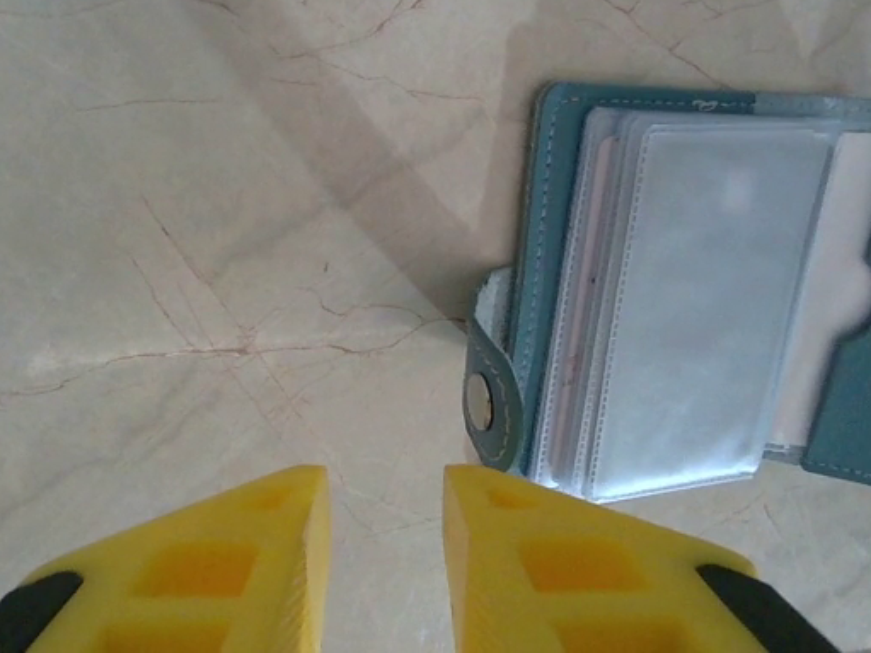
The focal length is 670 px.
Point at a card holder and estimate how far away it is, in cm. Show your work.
Pixel: (660, 410)
Opposite edges: (622, 497), (734, 94)
Apparent size = sqrt((734 - 622)**2 + (497 - 94)**2) = 418 px
True size ~ 10.2 cm
Depth = focal length * true size / apparent size = 670 * 10.2 / 418 = 16.3 cm
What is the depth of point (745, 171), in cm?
14.9
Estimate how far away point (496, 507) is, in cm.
7.6
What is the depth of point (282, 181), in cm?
13.1
